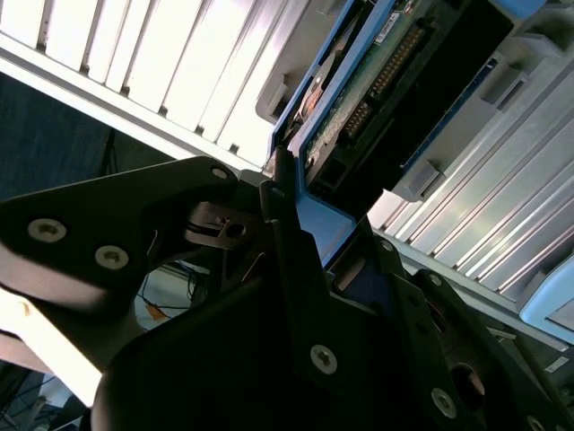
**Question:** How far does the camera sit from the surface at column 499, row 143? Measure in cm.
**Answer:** Roughly 36.7 cm

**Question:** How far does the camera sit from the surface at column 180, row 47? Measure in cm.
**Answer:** Roughly 32.6 cm

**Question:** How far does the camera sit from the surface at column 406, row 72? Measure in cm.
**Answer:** Roughly 11.6 cm

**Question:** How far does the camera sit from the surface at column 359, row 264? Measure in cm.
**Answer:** Roughly 12.8 cm

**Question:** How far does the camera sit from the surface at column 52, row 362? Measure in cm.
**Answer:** Roughly 7.1 cm

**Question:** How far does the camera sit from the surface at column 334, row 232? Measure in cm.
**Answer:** Roughly 13.7 cm

